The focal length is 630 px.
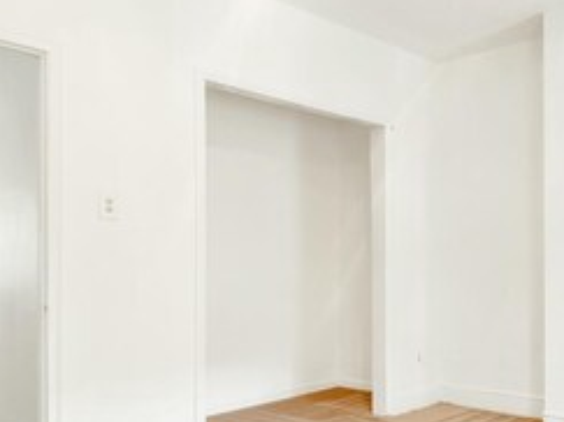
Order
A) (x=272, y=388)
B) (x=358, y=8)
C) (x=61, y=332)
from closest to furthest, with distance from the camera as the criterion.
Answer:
(x=61, y=332) < (x=358, y=8) < (x=272, y=388)

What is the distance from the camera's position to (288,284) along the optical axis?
5.58m

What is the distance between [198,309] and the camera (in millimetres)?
3567

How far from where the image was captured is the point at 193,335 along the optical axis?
3.54m

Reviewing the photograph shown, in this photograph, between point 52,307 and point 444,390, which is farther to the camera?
point 444,390

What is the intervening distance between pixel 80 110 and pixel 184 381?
56.8 inches

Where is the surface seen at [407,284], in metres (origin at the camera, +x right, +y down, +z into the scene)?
(0.99, 0.57, 4.71)

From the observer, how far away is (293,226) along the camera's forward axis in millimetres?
5643

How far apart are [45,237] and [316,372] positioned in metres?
3.08

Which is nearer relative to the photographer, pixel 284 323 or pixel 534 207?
pixel 534 207

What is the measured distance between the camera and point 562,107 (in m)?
3.76

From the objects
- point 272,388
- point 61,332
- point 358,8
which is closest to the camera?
point 61,332

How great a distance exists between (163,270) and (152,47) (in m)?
1.14

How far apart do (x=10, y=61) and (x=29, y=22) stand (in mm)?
1042

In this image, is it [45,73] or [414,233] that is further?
[414,233]

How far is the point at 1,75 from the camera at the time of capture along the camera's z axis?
4.25m

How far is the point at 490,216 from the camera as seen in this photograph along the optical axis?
4529 millimetres

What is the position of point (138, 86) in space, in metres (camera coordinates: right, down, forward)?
(-0.66, -0.60, 3.47)

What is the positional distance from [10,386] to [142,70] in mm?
1973

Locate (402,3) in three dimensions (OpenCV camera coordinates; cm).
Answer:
(79, -127, 397)

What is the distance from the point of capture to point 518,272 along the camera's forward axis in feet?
14.2

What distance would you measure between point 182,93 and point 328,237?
8.13 feet

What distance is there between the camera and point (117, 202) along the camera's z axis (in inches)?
132
